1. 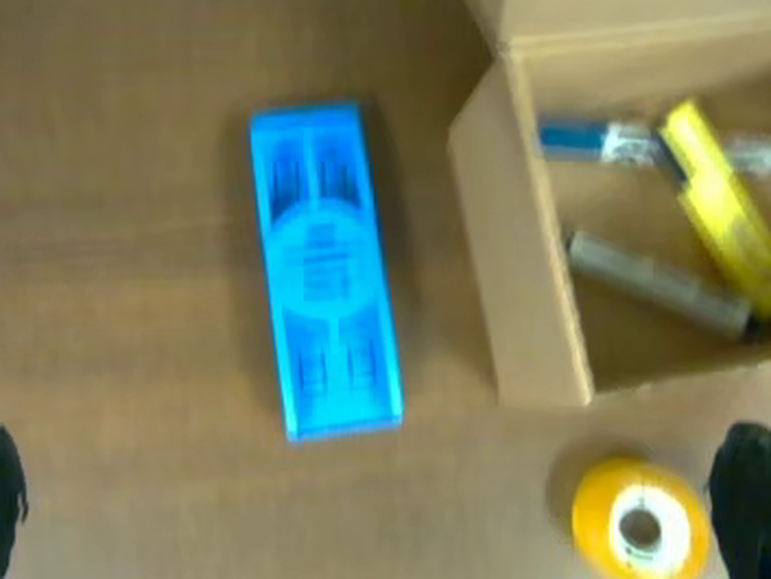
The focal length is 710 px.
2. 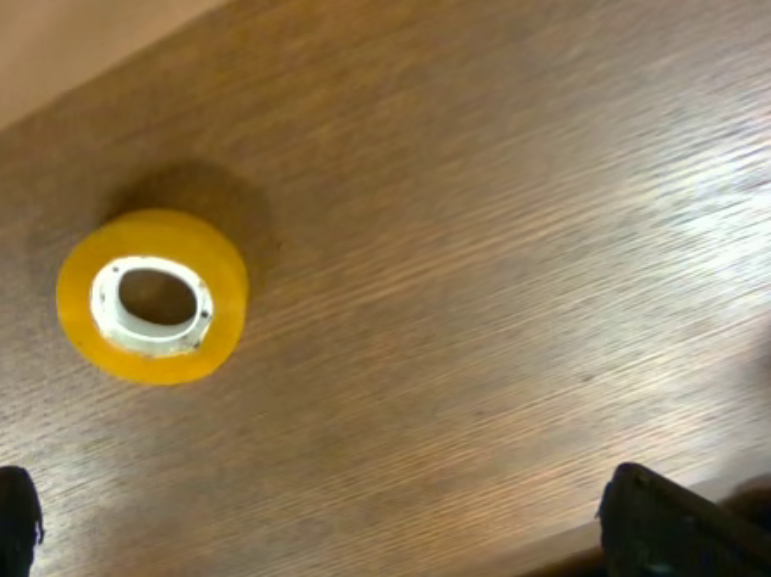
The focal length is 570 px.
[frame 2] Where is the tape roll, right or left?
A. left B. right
A. left
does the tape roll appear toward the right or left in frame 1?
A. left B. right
B. right
